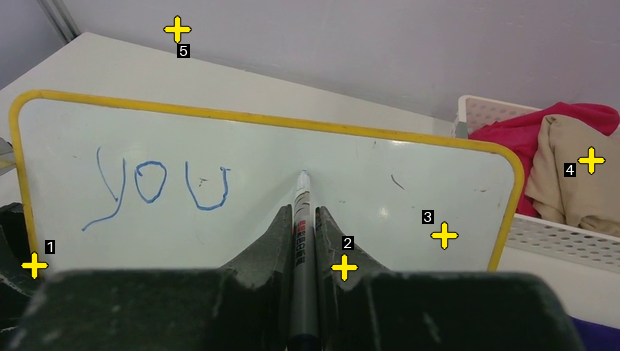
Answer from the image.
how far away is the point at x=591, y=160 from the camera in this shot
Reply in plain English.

Approximately 38.1 cm.

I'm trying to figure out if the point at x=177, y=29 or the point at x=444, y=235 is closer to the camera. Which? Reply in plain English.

The point at x=444, y=235, I think.

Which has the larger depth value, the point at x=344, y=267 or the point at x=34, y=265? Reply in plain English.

The point at x=34, y=265, I'd say.

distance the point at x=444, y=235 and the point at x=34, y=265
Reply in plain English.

Around 30.9 cm, point to point.

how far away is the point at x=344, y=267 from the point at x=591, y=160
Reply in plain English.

45.4 cm

